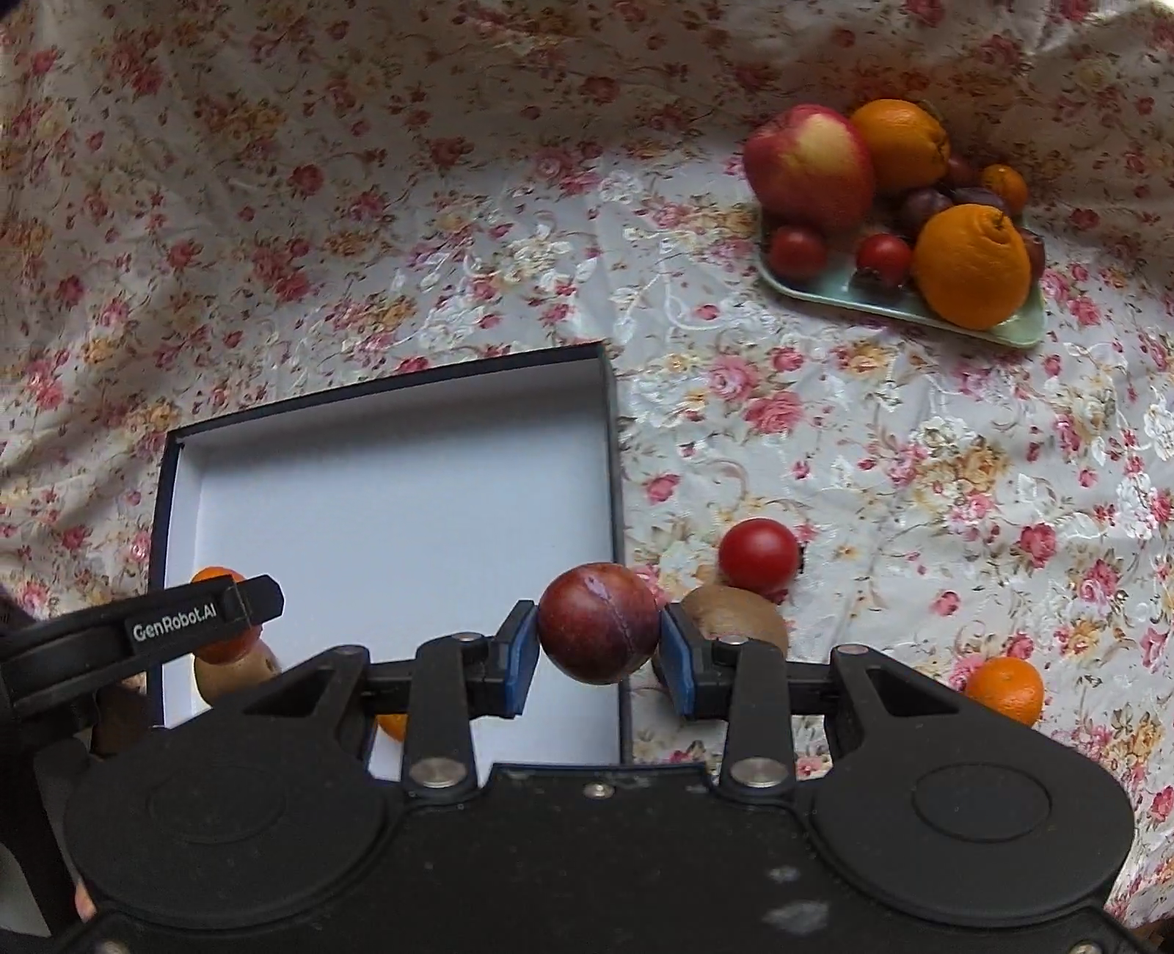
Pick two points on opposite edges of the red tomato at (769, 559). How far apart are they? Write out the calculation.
Physical size ≈ 3.6 cm
Edge pixels: (720, 541), (798, 570)
Apparent size = √((798 - 720)² + (570 - 541)²) = 83 px
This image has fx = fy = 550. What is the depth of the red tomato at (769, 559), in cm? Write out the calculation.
Distance from the camera = focal length · physical size / apparent size = 550 · 3.6 / 83 = 23.9 cm
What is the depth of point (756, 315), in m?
0.280
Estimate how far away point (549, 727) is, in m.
0.238
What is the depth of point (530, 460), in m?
0.278
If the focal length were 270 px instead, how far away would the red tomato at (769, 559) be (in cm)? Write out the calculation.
Distance from the camera = focal length · physical size / apparent size = 270 · 3.6 / 83 = 11.7 cm
